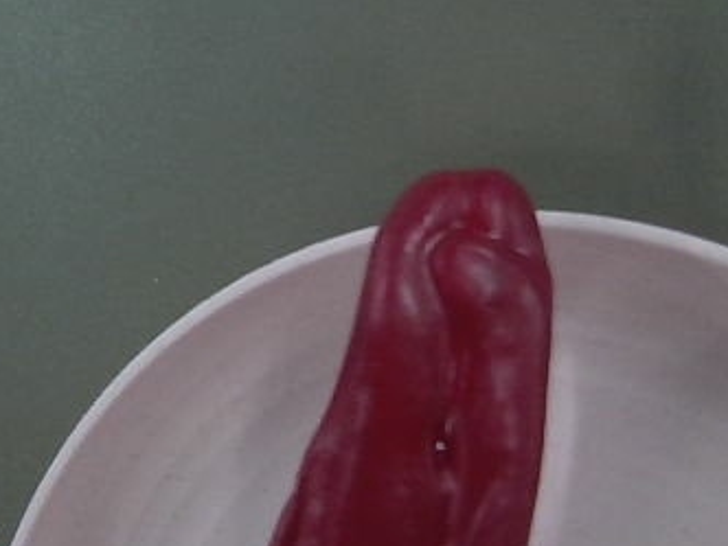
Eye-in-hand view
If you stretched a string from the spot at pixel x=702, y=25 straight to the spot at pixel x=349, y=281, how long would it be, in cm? 8.8
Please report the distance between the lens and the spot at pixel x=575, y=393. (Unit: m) 0.198
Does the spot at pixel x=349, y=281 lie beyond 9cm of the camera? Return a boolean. true
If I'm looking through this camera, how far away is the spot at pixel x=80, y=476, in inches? 7.9
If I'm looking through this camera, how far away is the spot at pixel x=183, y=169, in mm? 234
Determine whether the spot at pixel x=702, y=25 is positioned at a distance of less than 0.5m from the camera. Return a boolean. true
